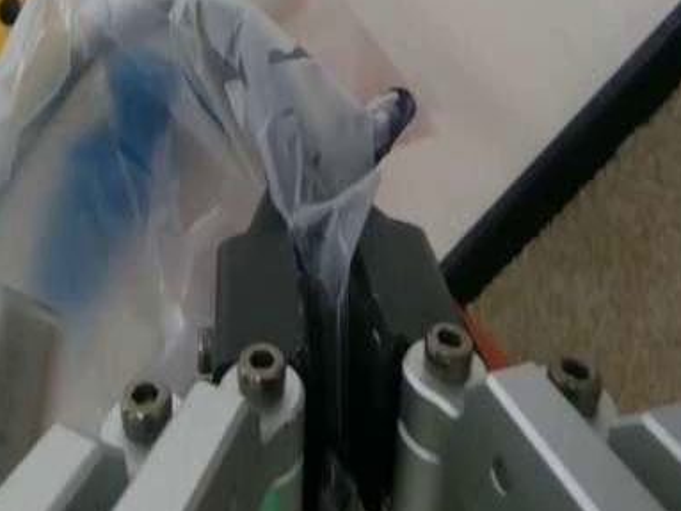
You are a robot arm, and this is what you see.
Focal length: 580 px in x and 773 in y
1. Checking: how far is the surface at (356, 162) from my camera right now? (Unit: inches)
About 4.7 in
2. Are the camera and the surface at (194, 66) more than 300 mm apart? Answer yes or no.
No
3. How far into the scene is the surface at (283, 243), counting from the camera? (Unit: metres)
About 0.111 m
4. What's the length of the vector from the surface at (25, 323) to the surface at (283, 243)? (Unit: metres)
About 0.083 m
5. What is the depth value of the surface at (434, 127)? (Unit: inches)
About 18.2 in
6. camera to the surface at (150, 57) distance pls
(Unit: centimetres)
About 14.5 cm
